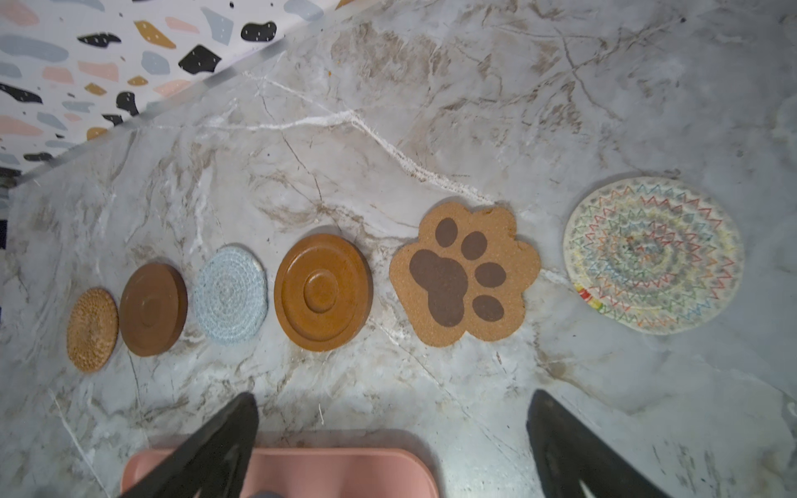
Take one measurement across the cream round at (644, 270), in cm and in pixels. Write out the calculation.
Real span ≈ 10.4 cm
Edges: (620, 323), (685, 185)
Apparent span = √((685 - 620)² + (323 - 185)²) = 153 px
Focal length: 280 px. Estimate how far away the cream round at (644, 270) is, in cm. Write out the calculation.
Distance = focal length · real span / apparent span = 280 · 10.4 / 153 = 19.0 cm
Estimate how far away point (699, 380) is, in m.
0.189
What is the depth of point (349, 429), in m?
0.263
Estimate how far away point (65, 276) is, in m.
0.434
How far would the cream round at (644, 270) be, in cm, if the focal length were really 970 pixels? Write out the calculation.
Distance = focal length · real span / apparent span = 970 · 10.4 / 153 = 65.9 cm
